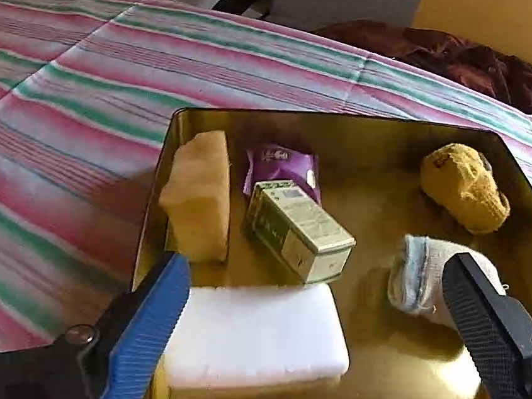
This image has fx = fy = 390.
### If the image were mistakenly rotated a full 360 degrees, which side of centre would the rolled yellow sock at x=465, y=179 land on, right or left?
right

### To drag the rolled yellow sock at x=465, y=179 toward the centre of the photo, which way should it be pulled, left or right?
left

